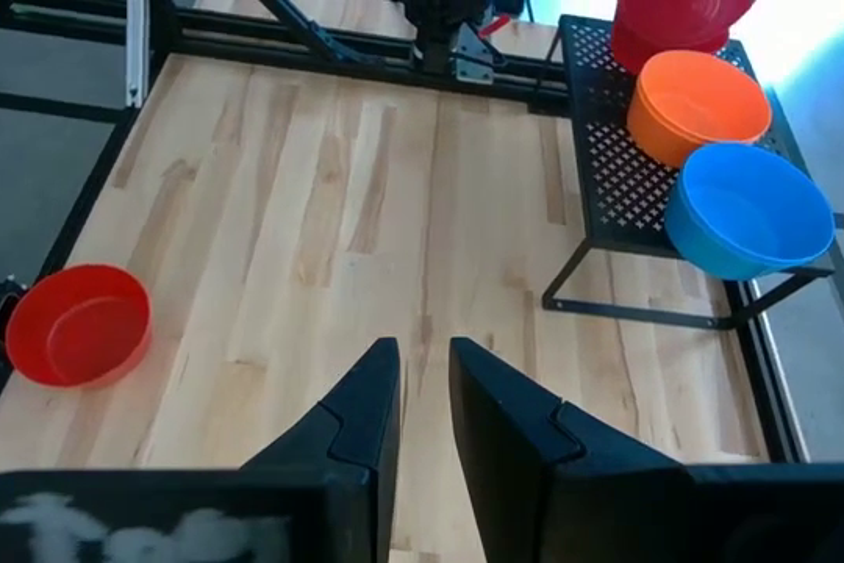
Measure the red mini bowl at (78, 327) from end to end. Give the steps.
True size ≈ 11.0 cm
Endpoints: (74, 267), (81, 385)
Size in pixels = √((81 − 74)² + (385 − 267)²) = 118 px
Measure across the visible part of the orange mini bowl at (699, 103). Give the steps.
True size ≈ 12.3 cm
Endpoints: (628, 124), (755, 81)
Size in pixels = √((755 − 628)² + (124 − 81)²) = 134 px
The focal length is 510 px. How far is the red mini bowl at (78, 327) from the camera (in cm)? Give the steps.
Distance from the camera = focal length × true size ÷ size in pixels = 510 × 11.0 ÷ 118 = 47.5 cm
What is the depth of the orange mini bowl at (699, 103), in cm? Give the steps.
Distance from the camera = focal length × true size ÷ size in pixels = 510 × 12.3 ÷ 134 = 46.8 cm
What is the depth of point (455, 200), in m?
0.611
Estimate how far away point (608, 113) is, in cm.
51.1
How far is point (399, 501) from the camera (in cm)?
44.1
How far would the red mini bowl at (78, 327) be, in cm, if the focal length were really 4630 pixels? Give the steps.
Distance from the camera = focal length × true size ÷ size in pixels = 4630 × 11.0 ÷ 118 = 431.6 cm
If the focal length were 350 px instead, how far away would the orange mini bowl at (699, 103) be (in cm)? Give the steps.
Distance from the camera = focal length × true size ÷ size in pixels = 350 × 12.3 ÷ 134 = 32.1 cm
